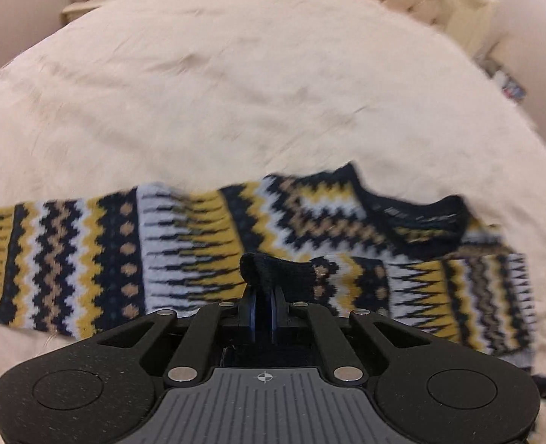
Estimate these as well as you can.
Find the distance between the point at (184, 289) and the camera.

8.0 inches

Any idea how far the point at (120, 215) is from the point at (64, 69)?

14.4 inches

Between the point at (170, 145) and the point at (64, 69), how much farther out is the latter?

1.9 inches

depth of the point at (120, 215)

8.5 inches

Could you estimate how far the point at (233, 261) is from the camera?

9.0 inches

